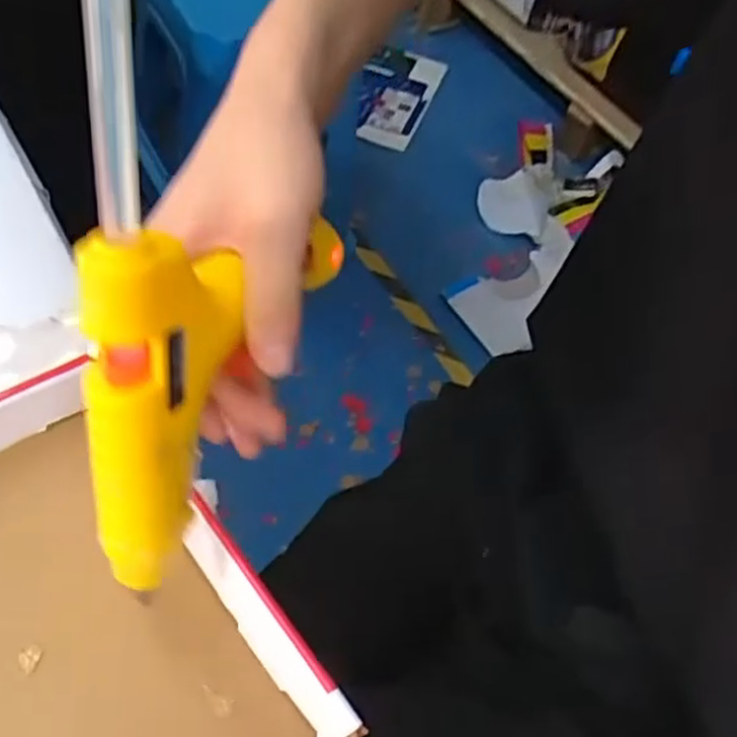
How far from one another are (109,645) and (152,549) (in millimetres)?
71

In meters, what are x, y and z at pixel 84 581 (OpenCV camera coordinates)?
(-0.139, 0.104, 0.326)

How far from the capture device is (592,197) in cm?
184.3

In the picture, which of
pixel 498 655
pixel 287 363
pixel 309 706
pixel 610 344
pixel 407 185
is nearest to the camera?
pixel 287 363

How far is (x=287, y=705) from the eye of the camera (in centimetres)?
32.6

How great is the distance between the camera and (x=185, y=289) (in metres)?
0.250

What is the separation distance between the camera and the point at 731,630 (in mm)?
355

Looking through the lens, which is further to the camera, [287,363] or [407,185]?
[407,185]

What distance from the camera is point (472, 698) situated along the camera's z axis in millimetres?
443

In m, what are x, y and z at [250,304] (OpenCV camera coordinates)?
(-0.047, -0.023, 0.282)

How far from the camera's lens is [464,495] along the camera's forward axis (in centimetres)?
57.3

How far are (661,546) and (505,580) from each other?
10.3 centimetres

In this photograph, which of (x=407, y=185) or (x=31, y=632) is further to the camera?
(x=407, y=185)

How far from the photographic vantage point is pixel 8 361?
1.352 feet

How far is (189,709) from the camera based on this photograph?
314mm

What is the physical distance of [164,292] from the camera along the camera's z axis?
24.2 cm

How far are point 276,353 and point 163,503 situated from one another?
75 mm

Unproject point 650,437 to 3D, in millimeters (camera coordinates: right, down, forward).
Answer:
(127, 37, 378)

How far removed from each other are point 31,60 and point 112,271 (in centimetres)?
59.4

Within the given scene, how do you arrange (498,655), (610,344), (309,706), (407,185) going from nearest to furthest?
1. (309,706)
2. (610,344)
3. (498,655)
4. (407,185)

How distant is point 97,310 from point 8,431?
176mm

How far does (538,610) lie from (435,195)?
1.457m

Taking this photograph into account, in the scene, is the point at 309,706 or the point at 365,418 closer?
the point at 309,706
